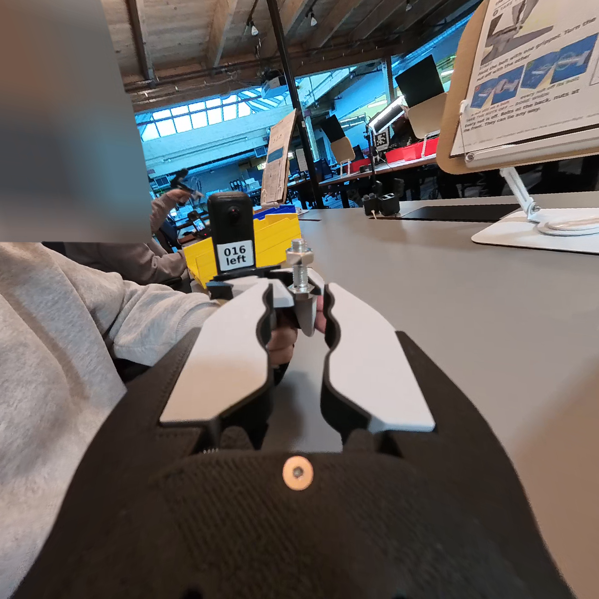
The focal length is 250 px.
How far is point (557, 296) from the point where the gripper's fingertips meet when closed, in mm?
307

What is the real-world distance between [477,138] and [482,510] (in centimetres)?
47.8

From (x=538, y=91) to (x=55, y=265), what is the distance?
608 mm

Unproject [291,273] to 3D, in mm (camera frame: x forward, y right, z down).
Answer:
(208, -6, -22)

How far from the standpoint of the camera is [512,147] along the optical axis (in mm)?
323

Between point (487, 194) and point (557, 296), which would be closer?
point (557, 296)

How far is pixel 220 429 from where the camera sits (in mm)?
64

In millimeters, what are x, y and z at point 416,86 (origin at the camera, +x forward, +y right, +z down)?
(1676, 781, -1422)

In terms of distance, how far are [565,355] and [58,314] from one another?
489mm

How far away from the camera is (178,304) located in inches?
14.07

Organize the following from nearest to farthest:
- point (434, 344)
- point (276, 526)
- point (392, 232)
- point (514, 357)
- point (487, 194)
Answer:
point (276, 526)
point (514, 357)
point (434, 344)
point (392, 232)
point (487, 194)

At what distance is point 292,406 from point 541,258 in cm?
38.4

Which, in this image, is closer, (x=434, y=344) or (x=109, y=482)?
(x=109, y=482)

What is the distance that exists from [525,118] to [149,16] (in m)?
5.527

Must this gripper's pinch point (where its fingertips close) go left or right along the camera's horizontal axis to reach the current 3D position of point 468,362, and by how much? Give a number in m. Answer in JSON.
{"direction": "right", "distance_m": 0.157}

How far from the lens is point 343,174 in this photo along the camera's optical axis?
293.8 centimetres

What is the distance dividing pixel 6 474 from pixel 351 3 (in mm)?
7024

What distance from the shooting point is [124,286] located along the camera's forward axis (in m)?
0.387

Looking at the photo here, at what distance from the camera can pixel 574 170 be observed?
1610 mm

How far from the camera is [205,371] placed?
7.7 cm

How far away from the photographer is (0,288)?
0.793 ft

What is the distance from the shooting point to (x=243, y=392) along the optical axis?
0.231 feet

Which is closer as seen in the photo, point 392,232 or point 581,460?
point 581,460

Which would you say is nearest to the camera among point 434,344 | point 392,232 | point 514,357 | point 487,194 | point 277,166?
point 514,357

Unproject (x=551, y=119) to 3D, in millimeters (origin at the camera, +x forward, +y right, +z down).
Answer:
(297, 298, -212)

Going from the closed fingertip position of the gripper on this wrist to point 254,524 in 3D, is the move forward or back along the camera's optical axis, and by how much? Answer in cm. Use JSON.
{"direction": "back", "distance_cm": 10.2}

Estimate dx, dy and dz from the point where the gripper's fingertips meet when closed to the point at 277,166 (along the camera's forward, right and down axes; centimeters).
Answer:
(120.3, -11.9, -70.7)
